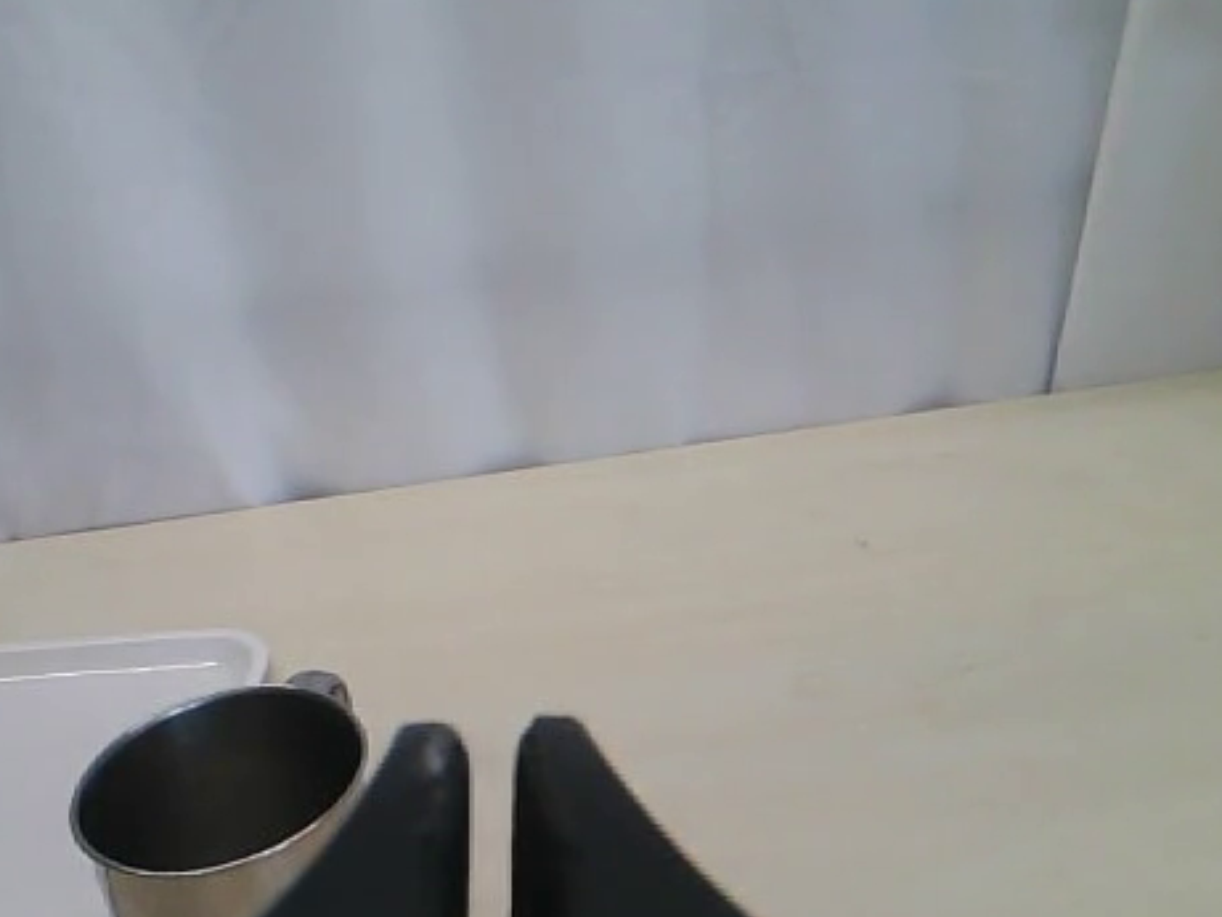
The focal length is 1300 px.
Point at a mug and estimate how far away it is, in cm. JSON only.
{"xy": [216, 801], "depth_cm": 40.9}
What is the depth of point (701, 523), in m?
0.639
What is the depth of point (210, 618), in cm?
62.1
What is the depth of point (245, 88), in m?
0.627
